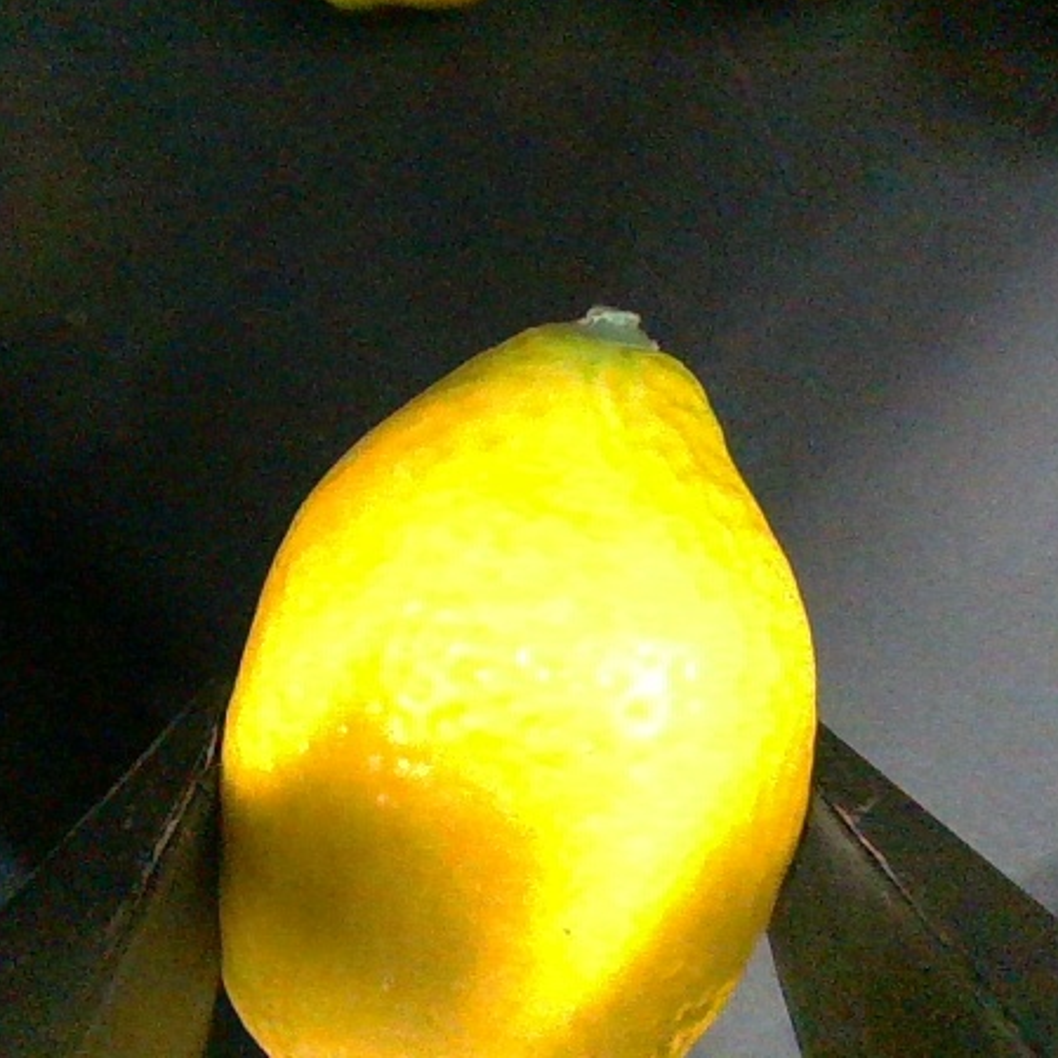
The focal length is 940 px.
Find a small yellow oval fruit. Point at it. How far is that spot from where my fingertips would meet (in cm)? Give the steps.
Where the fingertips would meet: at (486, 714), depth ≈ 10.0 cm
Small yellow oval fruit: at (519, 729), depth ≈ 6.8 cm
Forward = object depth - fingertip depth = 6.8 - 10.0 = -3.2 cm
Right of the fingertips ≈ 0.0 cm
Down from the fingertips ≈ -0.6 cm
Distance = √(forward² + right² + down²) = √((-3.2)² + 0.0² + (-0.6)²) = 3.3 cm
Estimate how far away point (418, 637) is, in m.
0.070
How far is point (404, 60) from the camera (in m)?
0.209
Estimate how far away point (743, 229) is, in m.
0.191
